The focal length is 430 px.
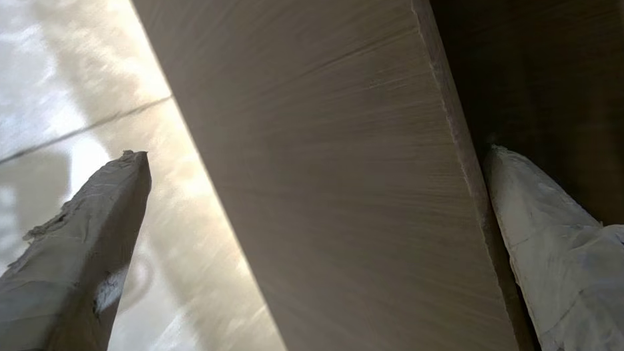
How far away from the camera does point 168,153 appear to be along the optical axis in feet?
1.542

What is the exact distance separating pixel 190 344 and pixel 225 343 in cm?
4.3

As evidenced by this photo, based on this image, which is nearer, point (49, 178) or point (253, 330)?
point (49, 178)

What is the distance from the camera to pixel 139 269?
0.475 metres

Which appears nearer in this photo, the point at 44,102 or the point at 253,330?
the point at 44,102

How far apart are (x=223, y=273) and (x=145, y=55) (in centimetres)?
26.1

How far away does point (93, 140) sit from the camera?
1.440ft

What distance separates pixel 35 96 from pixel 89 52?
7.0cm

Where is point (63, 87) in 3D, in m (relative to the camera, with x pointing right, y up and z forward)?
(-0.254, 0.090, 0.425)

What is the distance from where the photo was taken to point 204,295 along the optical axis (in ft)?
1.631

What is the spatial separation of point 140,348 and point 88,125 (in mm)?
257

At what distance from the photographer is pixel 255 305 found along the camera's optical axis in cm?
52.6

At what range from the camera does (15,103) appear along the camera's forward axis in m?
0.409

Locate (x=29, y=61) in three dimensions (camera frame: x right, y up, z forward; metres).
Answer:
(-0.282, 0.114, 0.411)

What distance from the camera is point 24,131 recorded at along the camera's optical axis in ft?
1.358

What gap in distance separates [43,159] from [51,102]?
59 mm

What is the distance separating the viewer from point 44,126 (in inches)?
16.55

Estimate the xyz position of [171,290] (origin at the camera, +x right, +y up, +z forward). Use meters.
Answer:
(-0.162, -0.132, 0.481)

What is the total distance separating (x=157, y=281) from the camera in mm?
475

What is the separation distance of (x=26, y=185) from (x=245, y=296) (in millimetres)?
272
